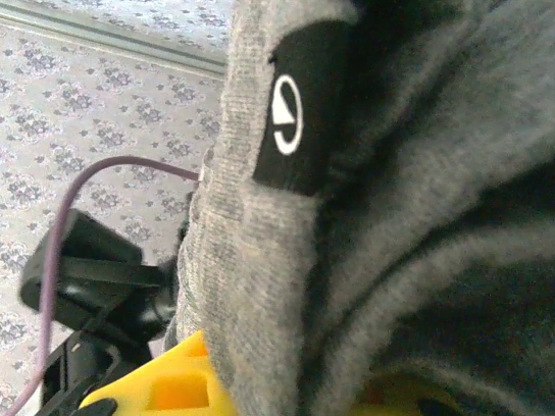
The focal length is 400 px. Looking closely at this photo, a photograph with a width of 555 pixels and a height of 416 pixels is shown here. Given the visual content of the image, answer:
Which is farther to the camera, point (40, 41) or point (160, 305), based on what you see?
point (40, 41)

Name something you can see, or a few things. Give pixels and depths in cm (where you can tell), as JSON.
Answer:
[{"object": "black woven label", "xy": [300, 105]}, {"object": "soft knitted grey garment", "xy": [392, 264], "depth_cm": 5.8}]

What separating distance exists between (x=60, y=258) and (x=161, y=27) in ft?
1.88

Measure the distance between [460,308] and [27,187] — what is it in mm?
734

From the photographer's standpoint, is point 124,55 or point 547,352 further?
point 124,55

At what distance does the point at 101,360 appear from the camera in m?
0.28

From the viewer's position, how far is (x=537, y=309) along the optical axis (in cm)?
6.9

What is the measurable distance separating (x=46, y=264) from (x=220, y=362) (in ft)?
0.74

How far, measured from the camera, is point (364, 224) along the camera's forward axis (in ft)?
0.19

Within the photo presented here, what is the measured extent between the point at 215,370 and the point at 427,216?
0.143 feet

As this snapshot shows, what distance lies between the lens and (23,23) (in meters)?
0.64

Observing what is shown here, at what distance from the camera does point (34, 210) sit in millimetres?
649

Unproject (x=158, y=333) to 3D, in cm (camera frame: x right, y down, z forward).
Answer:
(-8.9, 9.4, 29.4)

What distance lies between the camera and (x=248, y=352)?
0.06m

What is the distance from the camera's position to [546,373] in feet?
0.23

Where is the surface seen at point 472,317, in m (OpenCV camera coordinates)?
(0.032, 0.018, 0.068)

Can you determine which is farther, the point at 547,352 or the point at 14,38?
the point at 14,38

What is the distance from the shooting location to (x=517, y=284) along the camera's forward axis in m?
0.06
